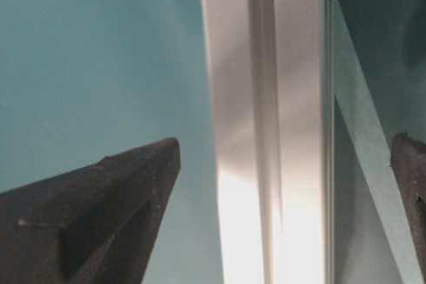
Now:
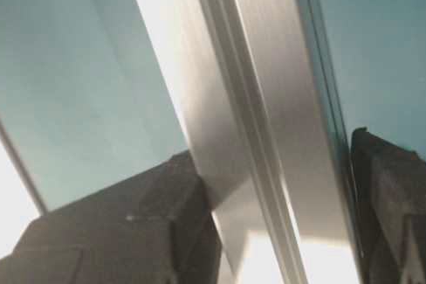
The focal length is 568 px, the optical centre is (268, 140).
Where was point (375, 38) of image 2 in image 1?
out of view
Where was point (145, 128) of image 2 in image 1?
out of view
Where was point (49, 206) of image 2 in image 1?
out of view
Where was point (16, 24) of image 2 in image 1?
out of view
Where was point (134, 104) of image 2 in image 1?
out of view
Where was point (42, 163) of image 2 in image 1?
out of view
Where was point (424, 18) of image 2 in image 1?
out of view
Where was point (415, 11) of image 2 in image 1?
out of view
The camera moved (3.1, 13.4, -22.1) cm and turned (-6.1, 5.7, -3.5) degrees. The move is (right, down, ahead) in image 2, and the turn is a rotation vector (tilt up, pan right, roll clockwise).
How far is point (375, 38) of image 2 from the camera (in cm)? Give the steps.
Match in image 1: out of view, so can't triangulate
Depth by eye: about 45.7 cm
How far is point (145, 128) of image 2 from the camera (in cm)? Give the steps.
Match in image 1: out of view, so can't triangulate
Depth by eye: about 51.1 cm
